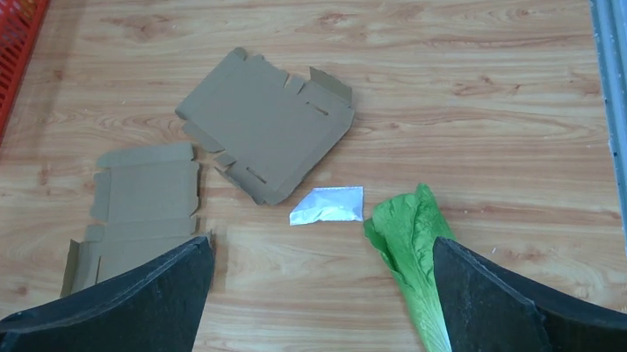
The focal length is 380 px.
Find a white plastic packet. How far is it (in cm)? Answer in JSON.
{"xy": [332, 204], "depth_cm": 48.3}
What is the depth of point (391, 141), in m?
0.501
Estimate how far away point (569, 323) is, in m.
0.066
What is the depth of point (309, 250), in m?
0.472
